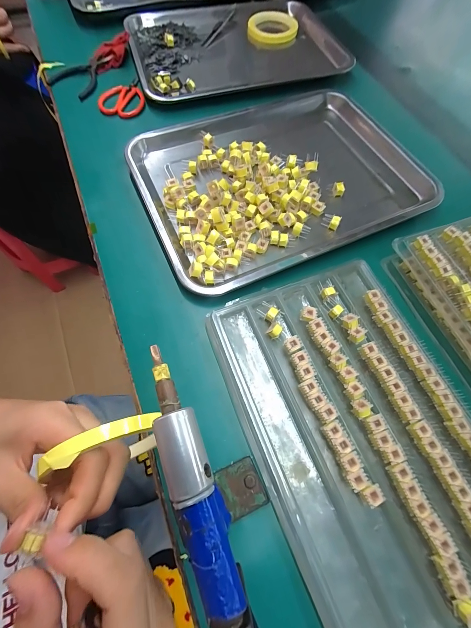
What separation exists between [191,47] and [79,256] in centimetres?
74.5

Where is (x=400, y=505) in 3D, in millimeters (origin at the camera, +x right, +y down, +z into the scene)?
(148, 172, 238)

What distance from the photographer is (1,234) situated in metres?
0.831

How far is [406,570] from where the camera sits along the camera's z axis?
0.720ft

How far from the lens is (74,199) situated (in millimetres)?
758

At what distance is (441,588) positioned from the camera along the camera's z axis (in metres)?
0.216

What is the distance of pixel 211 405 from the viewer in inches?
10.94

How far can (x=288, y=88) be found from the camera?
1.523ft

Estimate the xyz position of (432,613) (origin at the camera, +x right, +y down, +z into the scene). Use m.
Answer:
(0.156, 0.237, 0.210)

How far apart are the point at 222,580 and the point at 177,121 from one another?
53.9 centimetres

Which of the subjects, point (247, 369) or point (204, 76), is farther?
point (204, 76)

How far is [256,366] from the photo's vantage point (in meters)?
0.284

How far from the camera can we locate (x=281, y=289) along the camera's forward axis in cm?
30.9

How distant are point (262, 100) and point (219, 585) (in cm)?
58.8

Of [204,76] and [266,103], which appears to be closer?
[266,103]

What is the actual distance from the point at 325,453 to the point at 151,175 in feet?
1.390

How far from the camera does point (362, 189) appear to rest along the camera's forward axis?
390 millimetres

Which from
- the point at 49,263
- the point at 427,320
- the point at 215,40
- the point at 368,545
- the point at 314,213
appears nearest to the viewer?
the point at 368,545

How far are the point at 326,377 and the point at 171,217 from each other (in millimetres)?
279

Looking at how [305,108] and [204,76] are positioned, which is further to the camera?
[204,76]

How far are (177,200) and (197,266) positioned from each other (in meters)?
0.111

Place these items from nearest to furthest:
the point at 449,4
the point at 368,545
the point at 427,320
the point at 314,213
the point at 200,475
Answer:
the point at 200,475, the point at 368,545, the point at 427,320, the point at 314,213, the point at 449,4

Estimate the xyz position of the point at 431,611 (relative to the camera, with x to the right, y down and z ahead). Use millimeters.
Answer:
(155, 235, 211)
